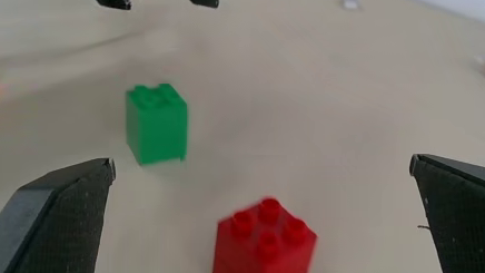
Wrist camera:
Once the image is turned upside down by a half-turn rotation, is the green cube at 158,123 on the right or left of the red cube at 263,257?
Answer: right
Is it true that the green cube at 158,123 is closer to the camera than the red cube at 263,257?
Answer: no
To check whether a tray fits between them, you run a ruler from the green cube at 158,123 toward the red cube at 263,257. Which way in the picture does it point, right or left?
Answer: right
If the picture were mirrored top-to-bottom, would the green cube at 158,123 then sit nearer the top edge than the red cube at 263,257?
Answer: no
